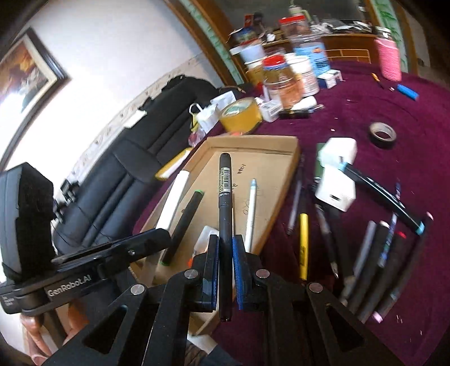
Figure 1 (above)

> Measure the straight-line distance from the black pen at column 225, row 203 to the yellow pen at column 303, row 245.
119 millimeters
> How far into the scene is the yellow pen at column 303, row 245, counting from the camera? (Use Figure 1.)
183 millimeters
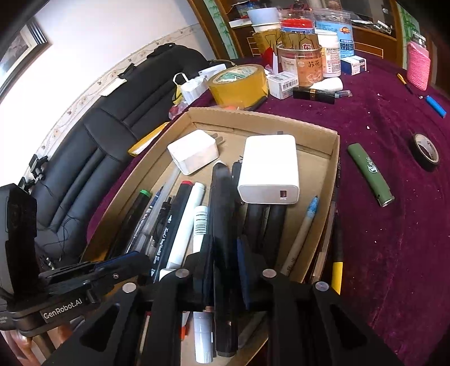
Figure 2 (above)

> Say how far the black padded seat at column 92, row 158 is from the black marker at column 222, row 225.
1029 millimeters
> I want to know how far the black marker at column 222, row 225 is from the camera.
134 millimeters
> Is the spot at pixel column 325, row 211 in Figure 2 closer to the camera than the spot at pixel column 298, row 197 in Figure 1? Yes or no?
Yes
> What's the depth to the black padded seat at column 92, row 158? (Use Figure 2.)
790 millimeters
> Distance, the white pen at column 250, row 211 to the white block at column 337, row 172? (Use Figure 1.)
134 millimeters
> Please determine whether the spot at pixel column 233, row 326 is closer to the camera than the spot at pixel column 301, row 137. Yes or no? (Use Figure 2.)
Yes
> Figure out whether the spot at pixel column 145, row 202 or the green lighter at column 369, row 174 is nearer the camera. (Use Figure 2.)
The green lighter at column 369, row 174
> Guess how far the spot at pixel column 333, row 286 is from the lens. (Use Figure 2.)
100 millimeters
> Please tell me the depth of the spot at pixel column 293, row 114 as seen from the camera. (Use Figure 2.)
237 millimeters
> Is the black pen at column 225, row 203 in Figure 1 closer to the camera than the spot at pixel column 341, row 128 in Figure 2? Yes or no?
Yes
